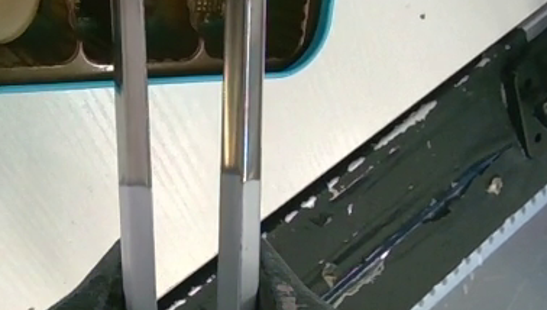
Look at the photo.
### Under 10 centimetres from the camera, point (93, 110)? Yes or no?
No.

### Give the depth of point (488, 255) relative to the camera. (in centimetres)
42.7 centimetres.

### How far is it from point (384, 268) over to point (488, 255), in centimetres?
9.5 centimetres.

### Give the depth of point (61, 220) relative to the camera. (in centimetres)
25.2 centimetres.

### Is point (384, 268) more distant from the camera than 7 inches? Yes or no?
Yes.

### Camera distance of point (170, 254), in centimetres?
28.7 centimetres.

